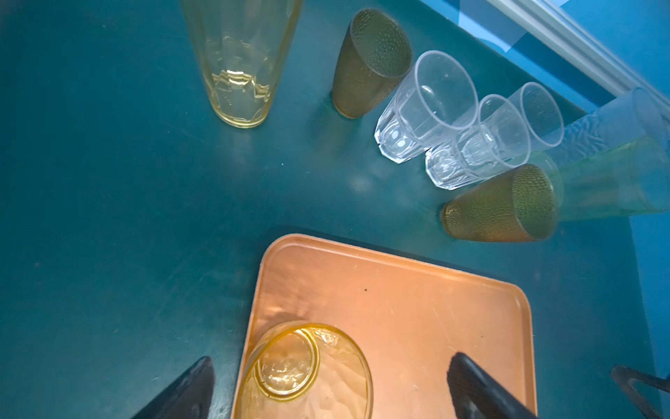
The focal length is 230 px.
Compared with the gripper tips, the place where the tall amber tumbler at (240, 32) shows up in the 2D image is higher.
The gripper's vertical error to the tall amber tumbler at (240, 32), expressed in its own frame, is 12.4 centimeters up.
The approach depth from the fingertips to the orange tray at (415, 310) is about 14.4 centimeters.
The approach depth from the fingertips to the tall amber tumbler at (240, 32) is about 11.5 centimeters.
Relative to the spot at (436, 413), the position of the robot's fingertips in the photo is higher.
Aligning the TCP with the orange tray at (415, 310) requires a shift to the right.
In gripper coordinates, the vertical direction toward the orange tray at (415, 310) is down.
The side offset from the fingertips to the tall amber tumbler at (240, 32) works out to 5.1 centimeters left.
